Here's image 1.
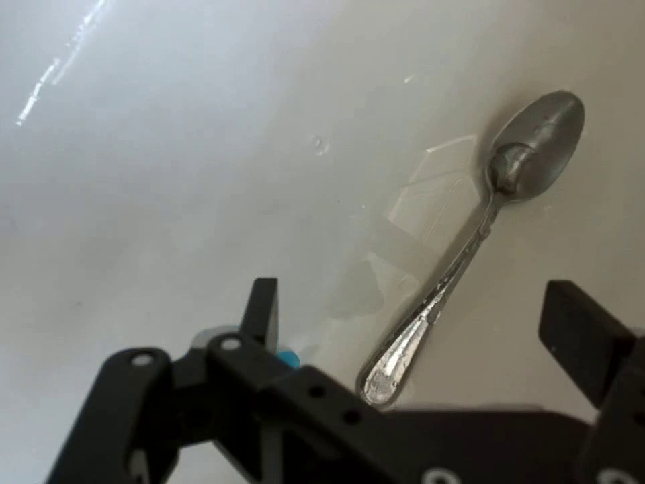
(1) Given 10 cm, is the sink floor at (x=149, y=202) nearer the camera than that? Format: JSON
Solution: {"result": false}
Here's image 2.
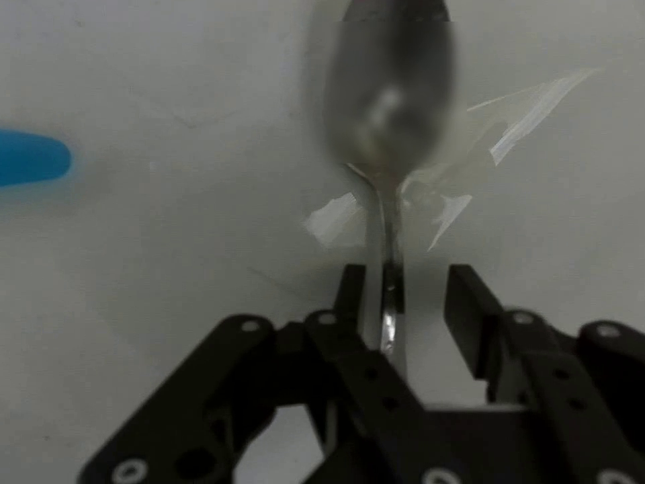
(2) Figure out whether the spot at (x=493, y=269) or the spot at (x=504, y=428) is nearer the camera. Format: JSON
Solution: {"result": "spot at (x=504, y=428)"}
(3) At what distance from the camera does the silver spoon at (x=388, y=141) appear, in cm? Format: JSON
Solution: {"result_cm": 16.2}
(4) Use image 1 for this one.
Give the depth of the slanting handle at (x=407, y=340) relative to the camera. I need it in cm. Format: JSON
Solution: {"result_cm": 26.7}
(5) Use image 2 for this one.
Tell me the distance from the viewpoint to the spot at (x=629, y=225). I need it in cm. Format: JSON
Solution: {"result_cm": 19.2}
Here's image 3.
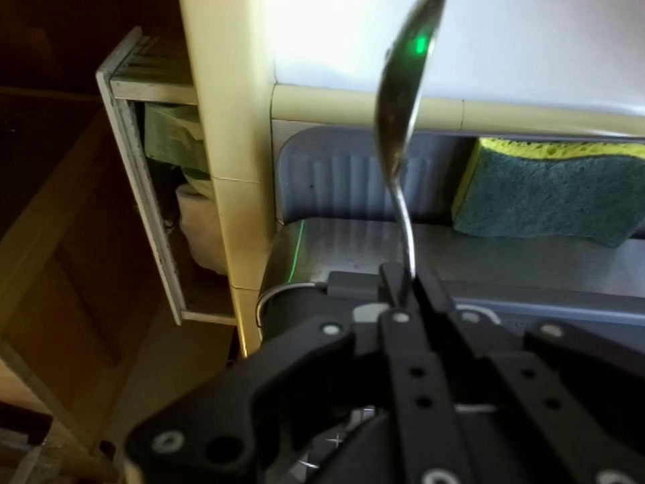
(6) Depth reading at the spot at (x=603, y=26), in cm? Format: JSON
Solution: {"result_cm": 33.7}
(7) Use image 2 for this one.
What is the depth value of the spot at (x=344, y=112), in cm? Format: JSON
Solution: {"result_cm": 15.9}
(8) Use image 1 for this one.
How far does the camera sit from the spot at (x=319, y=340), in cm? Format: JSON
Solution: {"result_cm": 25.8}
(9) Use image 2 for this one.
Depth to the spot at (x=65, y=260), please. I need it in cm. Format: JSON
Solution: {"result_cm": 15.0}
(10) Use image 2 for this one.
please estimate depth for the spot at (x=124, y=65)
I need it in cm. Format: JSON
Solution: {"result_cm": 14.4}
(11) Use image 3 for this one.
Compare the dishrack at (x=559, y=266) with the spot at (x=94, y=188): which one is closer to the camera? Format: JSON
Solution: {"result": "dishrack at (x=559, y=266)"}
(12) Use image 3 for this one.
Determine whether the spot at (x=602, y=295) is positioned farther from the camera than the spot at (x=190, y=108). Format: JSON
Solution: {"result": false}
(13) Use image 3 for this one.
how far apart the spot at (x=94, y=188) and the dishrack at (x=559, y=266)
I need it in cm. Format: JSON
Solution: {"result_cm": 97.4}
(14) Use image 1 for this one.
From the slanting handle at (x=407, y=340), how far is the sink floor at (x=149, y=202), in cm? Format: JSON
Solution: {"result_cm": 15.2}
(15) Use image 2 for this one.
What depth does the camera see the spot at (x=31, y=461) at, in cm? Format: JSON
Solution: {"result_cm": 15.8}
